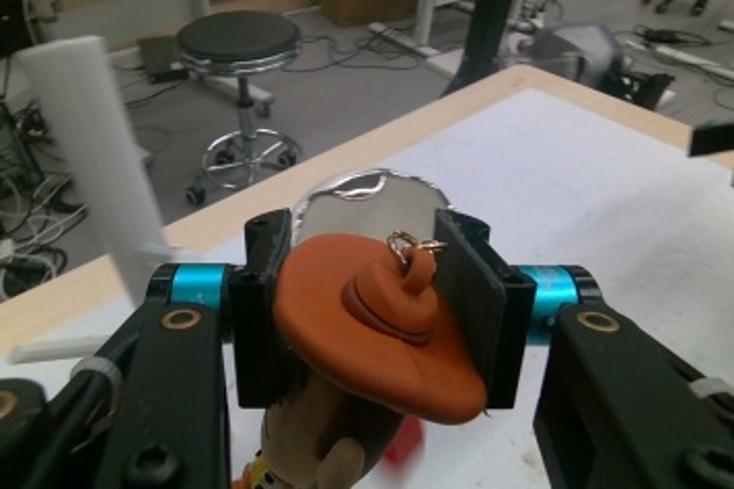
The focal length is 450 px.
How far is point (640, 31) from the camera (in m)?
2.617
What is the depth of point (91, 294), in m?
0.398
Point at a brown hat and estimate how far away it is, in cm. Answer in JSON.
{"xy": [362, 317], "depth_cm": 8.2}
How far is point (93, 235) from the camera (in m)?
1.349
